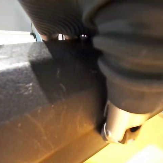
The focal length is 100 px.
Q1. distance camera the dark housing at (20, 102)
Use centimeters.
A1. 5.5 cm.

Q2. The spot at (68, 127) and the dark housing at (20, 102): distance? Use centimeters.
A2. 3.5 cm.

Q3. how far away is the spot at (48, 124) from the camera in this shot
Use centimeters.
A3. 6.3 cm.

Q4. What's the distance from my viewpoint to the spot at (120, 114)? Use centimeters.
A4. 6.5 cm.

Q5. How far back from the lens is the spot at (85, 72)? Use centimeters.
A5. 7.0 cm.

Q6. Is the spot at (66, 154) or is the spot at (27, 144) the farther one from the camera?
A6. The spot at (66, 154).

